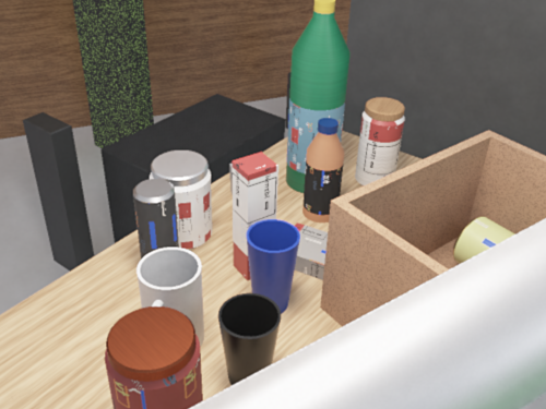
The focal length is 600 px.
Q: Distance of the jar at pixel x=188, y=194 from the lens? Measure in centimeters. Just the number.
A: 82.1
Q: Distance of the bottle at pixel x=322, y=171 from the lens? Measure in centimeters. Just the number.
A: 89.2
Q: Distance of the spot at x=20, y=231 from the lens? Measure in centimeters. Just the number.
A: 230.5
Q: Distance of the spot at x=369, y=119 from the lens? Measure in centimeters. Just the number.
A: 96.3
Q: Distance of the spot at x=465, y=120 from the lens? Measure in centimeters. Just the number.
A: 116.1
Q: Distance of the cup at pixel x=273, y=264 from the lens? Measure in centimeters. Just the number.
A: 71.7
